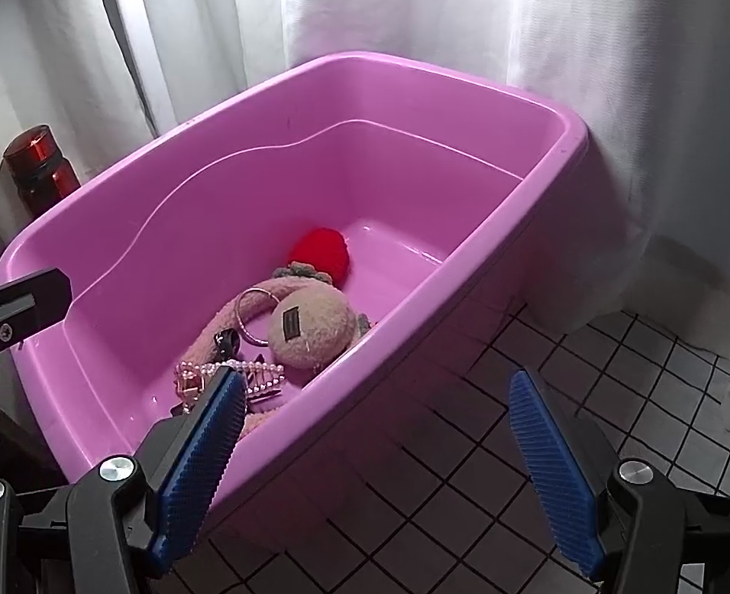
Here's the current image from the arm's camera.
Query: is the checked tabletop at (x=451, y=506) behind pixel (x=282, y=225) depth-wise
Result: no
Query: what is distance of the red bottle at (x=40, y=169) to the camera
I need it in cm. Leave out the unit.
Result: 40.9
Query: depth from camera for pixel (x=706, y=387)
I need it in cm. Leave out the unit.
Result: 33.5
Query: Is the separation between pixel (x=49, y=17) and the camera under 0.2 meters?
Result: no
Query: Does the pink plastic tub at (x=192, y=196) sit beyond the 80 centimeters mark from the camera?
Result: no
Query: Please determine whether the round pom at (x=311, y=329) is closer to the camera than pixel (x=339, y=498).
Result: no
